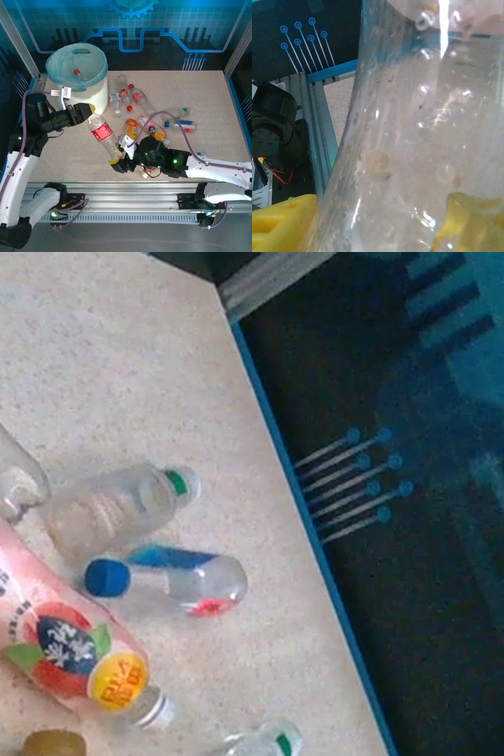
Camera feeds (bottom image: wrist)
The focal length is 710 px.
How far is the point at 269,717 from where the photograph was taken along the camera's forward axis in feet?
2.228

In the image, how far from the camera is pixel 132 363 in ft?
2.464

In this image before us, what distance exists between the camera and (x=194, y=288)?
0.929 metres

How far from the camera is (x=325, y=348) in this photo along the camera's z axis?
37.00 inches

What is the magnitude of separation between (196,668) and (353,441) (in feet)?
1.348

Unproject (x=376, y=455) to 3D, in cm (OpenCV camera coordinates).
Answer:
(15.7, -6.1, 89.7)

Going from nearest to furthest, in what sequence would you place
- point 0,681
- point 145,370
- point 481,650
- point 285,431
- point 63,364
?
point 0,681
point 63,364
point 145,370
point 481,650
point 285,431

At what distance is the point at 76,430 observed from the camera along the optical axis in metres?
0.636

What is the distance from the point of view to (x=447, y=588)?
841mm

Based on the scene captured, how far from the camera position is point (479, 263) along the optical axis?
829 mm

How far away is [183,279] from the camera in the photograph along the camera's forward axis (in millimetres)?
918

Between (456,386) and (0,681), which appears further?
(456,386)

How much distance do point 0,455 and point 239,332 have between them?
22.68 inches

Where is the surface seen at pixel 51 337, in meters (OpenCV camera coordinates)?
(-0.186, -0.153, 0.660)

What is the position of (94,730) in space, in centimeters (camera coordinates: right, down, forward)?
(-11.6, 16.7, 50.8)

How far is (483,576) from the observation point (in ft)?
2.681

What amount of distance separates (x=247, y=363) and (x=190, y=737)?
55.8cm

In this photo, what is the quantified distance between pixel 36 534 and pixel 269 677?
28.9 centimetres

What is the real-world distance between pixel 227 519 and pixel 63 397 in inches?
8.72

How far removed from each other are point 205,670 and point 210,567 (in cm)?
9.7

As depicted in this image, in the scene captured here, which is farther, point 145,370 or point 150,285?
point 150,285

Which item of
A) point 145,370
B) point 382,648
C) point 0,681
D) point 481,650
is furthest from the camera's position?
point 382,648

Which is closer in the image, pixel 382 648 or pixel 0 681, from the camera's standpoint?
pixel 0 681
